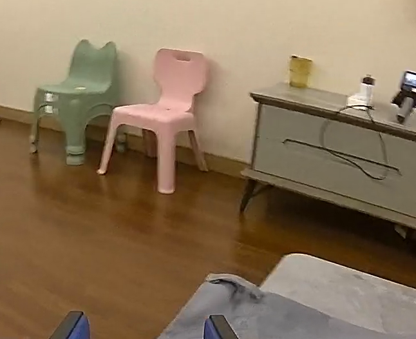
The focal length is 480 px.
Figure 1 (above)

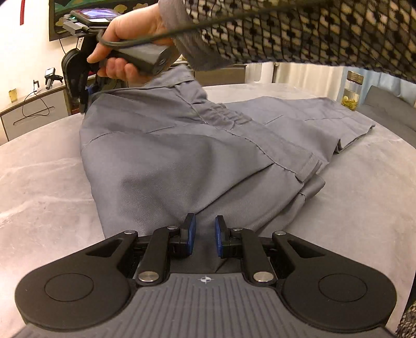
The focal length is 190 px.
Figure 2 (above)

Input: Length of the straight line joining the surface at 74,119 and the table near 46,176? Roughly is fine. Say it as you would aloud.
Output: twenty-four centimetres
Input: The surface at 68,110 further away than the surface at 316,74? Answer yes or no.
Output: no
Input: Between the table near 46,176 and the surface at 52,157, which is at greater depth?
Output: the surface at 52,157
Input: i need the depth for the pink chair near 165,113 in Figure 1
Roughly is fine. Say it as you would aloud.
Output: two hundred seven centimetres
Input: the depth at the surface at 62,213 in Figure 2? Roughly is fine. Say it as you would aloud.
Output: sixteen centimetres
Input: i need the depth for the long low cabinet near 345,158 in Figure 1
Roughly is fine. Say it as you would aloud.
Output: one hundred fifty-nine centimetres
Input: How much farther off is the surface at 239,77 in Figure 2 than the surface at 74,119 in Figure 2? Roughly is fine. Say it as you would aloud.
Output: one hundred forty-two centimetres
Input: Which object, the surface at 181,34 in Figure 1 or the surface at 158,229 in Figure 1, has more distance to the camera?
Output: the surface at 181,34 in Figure 1
